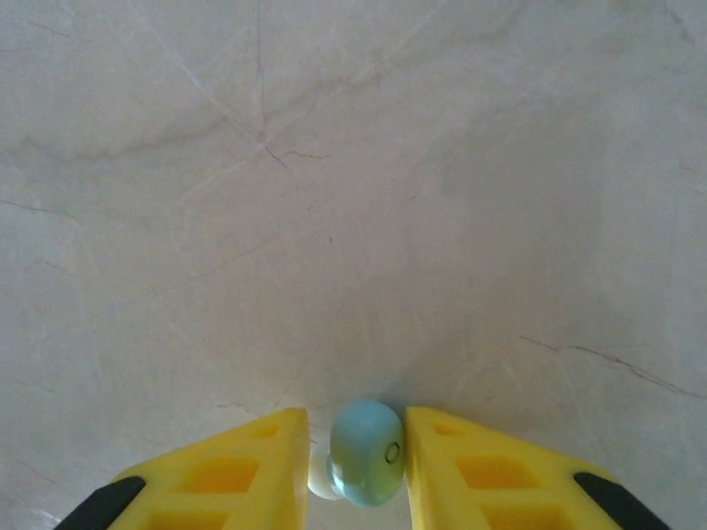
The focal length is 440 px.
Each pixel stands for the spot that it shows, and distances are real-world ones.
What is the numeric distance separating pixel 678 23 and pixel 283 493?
0.305ft

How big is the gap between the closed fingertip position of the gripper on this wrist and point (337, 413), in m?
0.008

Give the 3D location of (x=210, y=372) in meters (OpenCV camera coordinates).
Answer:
(-0.035, 0.027, 0.110)

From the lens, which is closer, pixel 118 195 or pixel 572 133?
pixel 572 133

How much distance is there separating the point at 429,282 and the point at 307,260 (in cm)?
2.6

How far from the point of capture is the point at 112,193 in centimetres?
10.8

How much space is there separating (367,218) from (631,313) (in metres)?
0.051

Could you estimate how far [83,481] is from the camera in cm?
13.6

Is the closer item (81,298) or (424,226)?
(424,226)

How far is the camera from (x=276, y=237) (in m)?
0.095

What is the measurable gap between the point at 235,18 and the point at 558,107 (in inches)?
2.55

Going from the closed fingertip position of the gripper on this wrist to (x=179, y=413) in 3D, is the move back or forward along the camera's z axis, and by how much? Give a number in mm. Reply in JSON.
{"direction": "forward", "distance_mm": 23}

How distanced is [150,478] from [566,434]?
0.244 feet

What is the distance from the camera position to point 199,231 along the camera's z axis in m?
0.102

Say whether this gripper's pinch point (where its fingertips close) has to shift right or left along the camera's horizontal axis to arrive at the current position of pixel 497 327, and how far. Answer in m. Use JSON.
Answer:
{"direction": "right", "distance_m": 0.027}

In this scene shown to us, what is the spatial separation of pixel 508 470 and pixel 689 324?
0.040 m

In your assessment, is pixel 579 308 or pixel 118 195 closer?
pixel 579 308

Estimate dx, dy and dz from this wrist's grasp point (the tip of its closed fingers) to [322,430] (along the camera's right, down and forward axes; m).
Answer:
(-0.008, 0.004, 0.009)

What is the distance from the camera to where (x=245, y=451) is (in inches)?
2.81

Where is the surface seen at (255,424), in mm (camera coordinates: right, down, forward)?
(-17, 30, 82)

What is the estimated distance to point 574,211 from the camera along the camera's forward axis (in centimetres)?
7.5

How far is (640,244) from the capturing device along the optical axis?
73 mm

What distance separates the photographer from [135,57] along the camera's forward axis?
3.83 inches

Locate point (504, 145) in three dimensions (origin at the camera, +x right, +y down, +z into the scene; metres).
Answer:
(0.028, -0.022, 0.077)

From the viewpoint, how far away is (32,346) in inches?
5.13
